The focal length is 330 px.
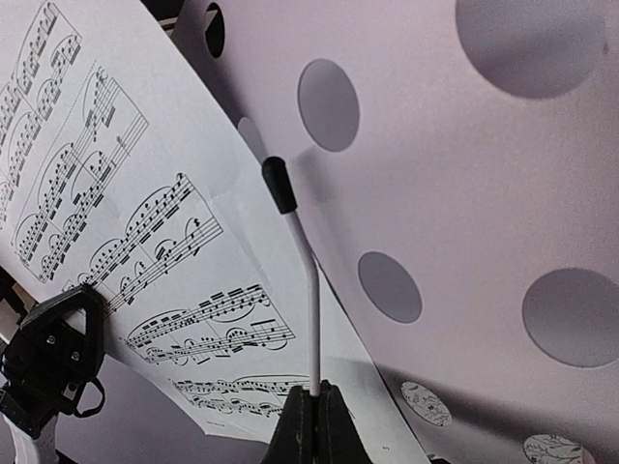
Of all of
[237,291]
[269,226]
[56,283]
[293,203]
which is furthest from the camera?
[56,283]

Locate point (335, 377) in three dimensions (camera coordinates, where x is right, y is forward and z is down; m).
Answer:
(0.009, 0.118, 0.057)

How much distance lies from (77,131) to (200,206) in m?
0.066

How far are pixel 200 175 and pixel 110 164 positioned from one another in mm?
45

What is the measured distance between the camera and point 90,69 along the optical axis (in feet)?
0.304

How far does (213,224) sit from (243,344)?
0.059 meters

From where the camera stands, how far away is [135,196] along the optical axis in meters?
0.120

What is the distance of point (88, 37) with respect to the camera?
0.283ft

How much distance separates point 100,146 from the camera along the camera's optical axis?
0.110 meters

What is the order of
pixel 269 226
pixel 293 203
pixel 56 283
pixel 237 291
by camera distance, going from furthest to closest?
pixel 56 283 > pixel 237 291 > pixel 269 226 > pixel 293 203

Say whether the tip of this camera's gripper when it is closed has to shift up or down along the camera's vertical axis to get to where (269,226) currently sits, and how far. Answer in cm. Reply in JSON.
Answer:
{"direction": "up", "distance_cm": 5.3}

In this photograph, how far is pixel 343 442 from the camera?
0.063m

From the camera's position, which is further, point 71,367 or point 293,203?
point 71,367

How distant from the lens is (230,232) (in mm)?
112

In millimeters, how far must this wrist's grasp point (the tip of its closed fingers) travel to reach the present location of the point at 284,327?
35

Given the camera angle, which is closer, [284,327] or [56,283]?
[284,327]

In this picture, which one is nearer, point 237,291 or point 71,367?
point 237,291

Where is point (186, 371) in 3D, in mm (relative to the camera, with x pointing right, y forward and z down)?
(-75, 177, 85)

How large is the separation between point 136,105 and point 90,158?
4.0cm

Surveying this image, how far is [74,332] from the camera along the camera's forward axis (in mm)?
184

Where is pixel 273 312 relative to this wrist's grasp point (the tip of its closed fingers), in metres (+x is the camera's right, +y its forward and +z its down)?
(-0.016, 0.028, -0.021)

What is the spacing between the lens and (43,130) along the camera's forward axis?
0.363 ft

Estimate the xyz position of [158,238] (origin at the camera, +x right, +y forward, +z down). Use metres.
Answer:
(-0.064, 0.128, 0.004)

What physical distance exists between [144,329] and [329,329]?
0.122 meters

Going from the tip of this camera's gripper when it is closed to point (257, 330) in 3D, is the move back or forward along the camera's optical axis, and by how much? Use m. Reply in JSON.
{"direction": "forward", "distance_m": 0.036}

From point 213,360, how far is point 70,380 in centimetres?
13.5

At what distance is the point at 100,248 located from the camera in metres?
0.144
